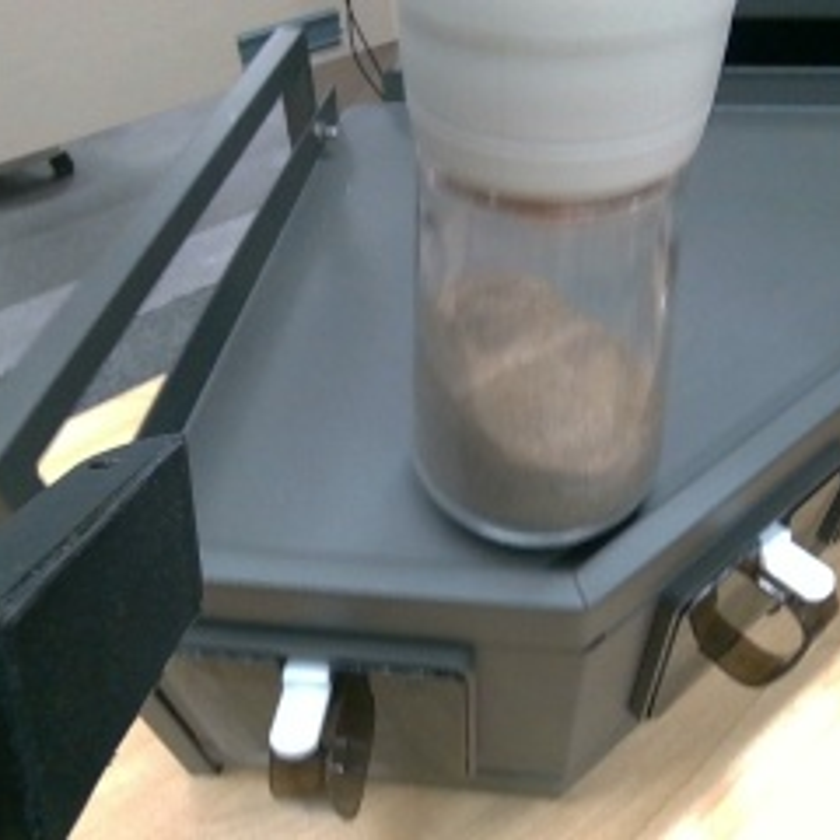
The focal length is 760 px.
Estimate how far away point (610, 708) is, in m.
0.213
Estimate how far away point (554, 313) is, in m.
0.153
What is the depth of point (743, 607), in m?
0.206
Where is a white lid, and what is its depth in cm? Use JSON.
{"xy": [558, 85], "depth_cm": 12.6}
